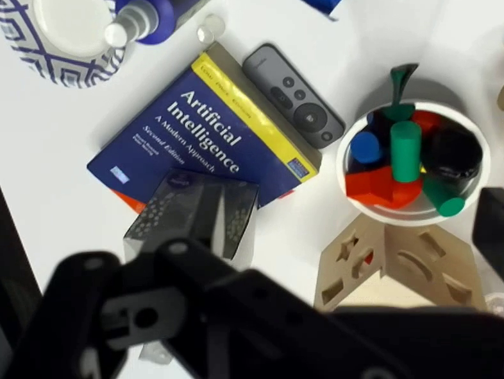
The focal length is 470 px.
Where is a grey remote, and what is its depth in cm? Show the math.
Position in the image: (294, 97)
Edges: (253, 52), (333, 141)
Apparent span = sqrt((333 - 253)^2 + (141 - 52)^2) = 120 px
True span ≈ 13.8 cm
Depth = focal length * true span / apparent span = 470 * 13.8 / 120 = 54.0 cm
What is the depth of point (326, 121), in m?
0.540
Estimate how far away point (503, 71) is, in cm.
47.8
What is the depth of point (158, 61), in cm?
55.0
